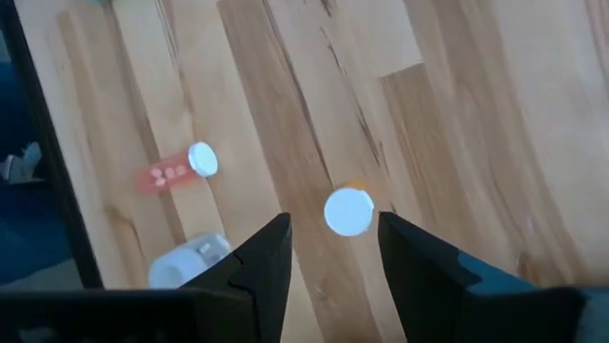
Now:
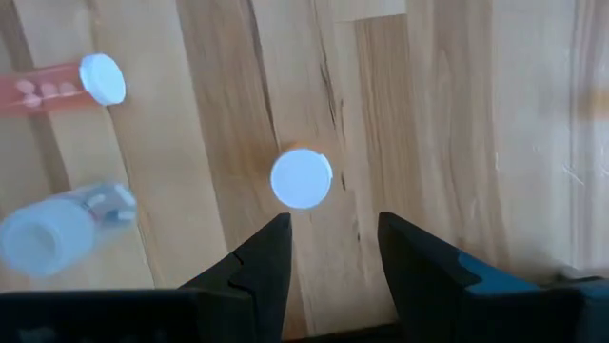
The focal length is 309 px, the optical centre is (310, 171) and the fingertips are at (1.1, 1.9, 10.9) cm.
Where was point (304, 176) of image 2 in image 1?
[350, 208]
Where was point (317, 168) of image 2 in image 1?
[359, 200]
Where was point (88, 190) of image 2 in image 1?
[199, 240]
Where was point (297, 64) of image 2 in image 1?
[339, 120]
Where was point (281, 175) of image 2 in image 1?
[331, 210]
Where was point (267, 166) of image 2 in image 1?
[322, 205]
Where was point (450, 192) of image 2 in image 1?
[501, 210]
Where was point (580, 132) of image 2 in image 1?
out of view
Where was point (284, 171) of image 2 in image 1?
[333, 207]
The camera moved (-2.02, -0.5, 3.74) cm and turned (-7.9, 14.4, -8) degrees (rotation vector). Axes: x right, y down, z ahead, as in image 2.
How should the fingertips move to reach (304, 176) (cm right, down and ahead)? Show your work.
In image 1: (350, 208)
Lens distortion: small
Without the rotation = (350, 208) rotated by (7.9, -14.4, 8) degrees = (270, 165)
Disparity in x = 270 − 304 = -34 px
Pixels from centre = 270 − 310 = -40 px
Depth = (focal length × move right − pixels from centre × move ahead) ÷ disparity = (309 × (-2.02) − (-40) × 3.74) ÷ (-34) = (-624.18 − (-149.6)) ÷ (-34) = -474.58 ÷ (-34) = 14.0 cm
Right of the camera = (x − centre x) × depth ÷ focal length = (304 − 310) × 14.0 ÷ 309 = -0.3 cm
Down from the camera = (y − centre y) × depth ÷ focal length = (176 − 171) × 14.0 ÷ 309 = 0.2 cm
Offset = (right, down, depth) − fingertips = (-0.3, 0.2, 14.0) − (1.1, 1.9, 10.9) = (-1.4, -1.7, 3.1) cm
If I closed now, would that point be between the fingertips? no
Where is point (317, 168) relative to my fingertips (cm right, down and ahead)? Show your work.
In image 1: (359, 200)
Lens distortion: small
Without the rotation = (359, 200) rotated by (7.9, -14.4, 8) degrees = (279, 158)
Disparity in x = 279 − 317 = -38 px
Pixels from centre = 279 − 310 = -31 px
Depth = (focal length × move right − pixels from centre × move ahead) ÷ disparity = (309 × (-2.02) − (-31) × 3.74) ÷ (-38) = (-624.18 − (-115.94)) ÷ (-38) = -508.24 ÷ (-38) = 13.4 cm
Right of the camera = (x − centre x) × depth ÷ focal length = (317 − 310) × 13.4 ÷ 309 = 0.3 cm
Down from the camera = (y − centre y) × depth ÷ focal length = (168 − 171) × 13.4 ÷ 309 = -0.1 cm
Offset = (right, down, depth) − fingertips = (0.3, -0.1, 13.4) − (1.1, 1.9, 10.9) = (-0.8, -2.0, 2.5) cm
If I closed now, would that point be between the fingertips? no
